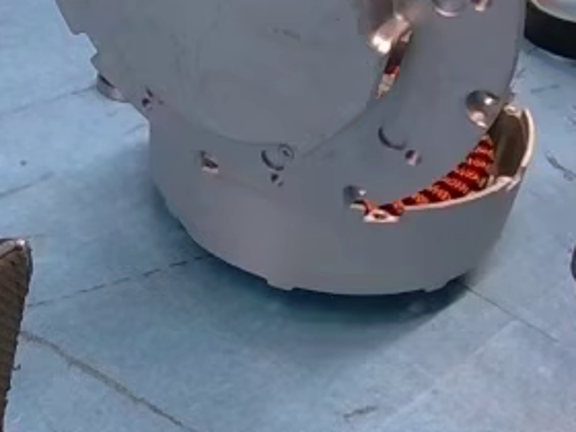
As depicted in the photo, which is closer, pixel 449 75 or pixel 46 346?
pixel 449 75

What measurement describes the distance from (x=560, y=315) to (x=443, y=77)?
94 mm

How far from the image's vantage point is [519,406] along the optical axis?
17.4cm

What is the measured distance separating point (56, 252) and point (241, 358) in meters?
0.05

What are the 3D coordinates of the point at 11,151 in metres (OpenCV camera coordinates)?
(-0.078, -0.018, 0.223)

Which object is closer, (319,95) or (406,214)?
(319,95)

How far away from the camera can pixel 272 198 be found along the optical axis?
166 millimetres

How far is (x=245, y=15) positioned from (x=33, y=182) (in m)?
0.11

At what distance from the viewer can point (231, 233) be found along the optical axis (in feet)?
0.59

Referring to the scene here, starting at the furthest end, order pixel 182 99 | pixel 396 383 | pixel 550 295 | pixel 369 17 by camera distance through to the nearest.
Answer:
pixel 550 295
pixel 396 383
pixel 182 99
pixel 369 17

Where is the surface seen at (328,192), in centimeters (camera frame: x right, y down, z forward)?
(0.8, -0.4, 15.8)

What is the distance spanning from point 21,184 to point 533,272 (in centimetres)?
13.5

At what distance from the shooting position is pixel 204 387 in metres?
0.17

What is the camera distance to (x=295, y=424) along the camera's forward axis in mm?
162

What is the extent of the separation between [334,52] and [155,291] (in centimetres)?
8.5

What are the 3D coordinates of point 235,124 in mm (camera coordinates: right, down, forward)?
(-10, -17, 147)

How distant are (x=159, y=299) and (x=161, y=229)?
26mm

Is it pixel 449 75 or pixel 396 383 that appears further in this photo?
pixel 396 383

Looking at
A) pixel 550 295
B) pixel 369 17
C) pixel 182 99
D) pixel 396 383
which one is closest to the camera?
pixel 369 17

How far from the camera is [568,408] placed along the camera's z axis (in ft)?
0.57

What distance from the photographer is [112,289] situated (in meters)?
0.18

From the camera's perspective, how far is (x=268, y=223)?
172 millimetres

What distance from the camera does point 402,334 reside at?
185mm
